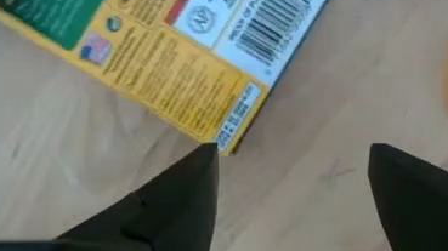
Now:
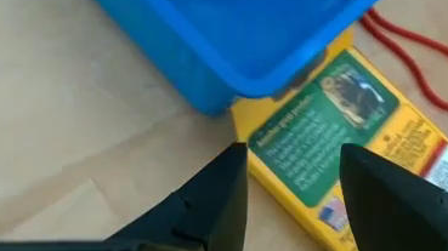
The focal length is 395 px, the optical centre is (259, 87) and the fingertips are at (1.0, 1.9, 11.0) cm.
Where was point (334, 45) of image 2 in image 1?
out of view
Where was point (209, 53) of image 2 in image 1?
out of view
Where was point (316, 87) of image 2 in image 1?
out of view
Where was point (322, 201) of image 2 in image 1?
[80, 41]
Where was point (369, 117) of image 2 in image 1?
out of view
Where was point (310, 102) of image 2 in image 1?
out of view
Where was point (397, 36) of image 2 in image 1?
out of view
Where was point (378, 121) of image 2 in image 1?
out of view
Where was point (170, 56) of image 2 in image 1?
out of view
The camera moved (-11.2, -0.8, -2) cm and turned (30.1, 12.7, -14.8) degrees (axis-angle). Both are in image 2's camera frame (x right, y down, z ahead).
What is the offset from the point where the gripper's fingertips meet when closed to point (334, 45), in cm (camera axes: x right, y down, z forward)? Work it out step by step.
In image 1: out of view, so can't triangulate
Depth ≈ 15.9 cm
Right of the camera = (x - centre x) × depth / focal length = (334 - 259) × 15.9 / 395 = 3.0 cm
Down from the camera = (y - centre y) × depth / focal length = (45 - 87) × 15.9 / 395 = -1.7 cm
From the fingertips = (right, down, depth) - fingertips = (3.0, -1.7, 15.9) - (1.0, 1.9, 11.0) = (2.0, -3.6, 4.9) cm
If I closed now, would that point be between the fingertips? no
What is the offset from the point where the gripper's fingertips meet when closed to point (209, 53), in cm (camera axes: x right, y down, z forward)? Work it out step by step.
In image 1: out of view, so can't triangulate
Depth ≈ 9.3 cm
Right of the camera = (x - centre x) × depth / focal length = (209 - 259) × 9.3 / 395 = -1.2 cm
Down from the camera = (y - centre y) × depth / focal length = (53 - 87) × 9.3 / 395 = -0.8 cm
From the fingertips = (right, down, depth) - fingertips = (-1.2, -0.8, 9.3) - (1.0, 1.9, 11.0) = (-2.2, -2.7, -1.7) cm
If I closed now, would that point be between the fingertips? no
